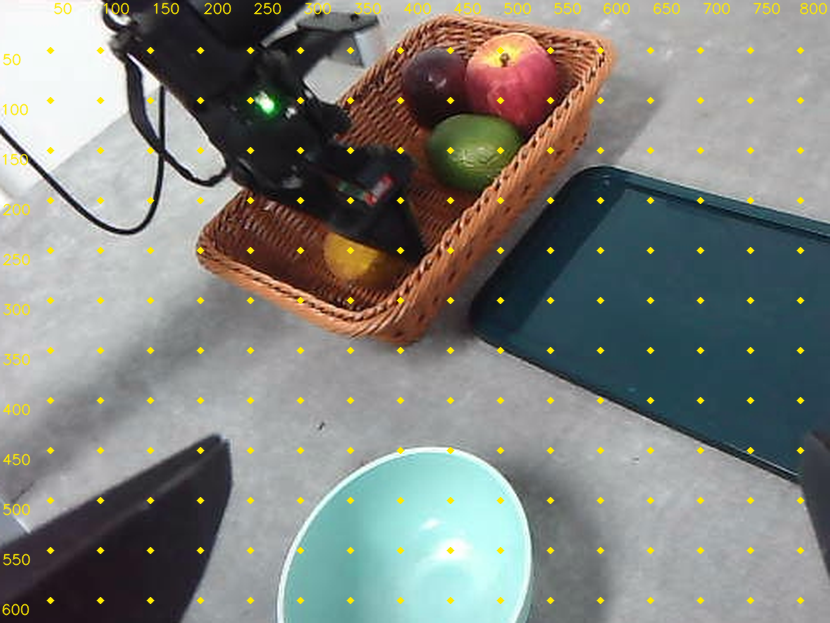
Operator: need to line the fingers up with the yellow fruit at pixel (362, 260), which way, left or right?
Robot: left
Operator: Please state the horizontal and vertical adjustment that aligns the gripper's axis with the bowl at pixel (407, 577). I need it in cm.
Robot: left by 5.6 centimeters / down by 22.0 centimeters
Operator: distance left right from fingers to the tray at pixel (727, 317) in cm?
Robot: right by 12.4 centimeters
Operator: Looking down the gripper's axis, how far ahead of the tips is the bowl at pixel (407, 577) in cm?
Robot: approx. 21.3 centimeters
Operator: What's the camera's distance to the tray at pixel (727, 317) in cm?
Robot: approx. 45.3 centimeters
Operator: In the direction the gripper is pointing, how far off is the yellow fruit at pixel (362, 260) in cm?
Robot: approx. 37.4 centimeters
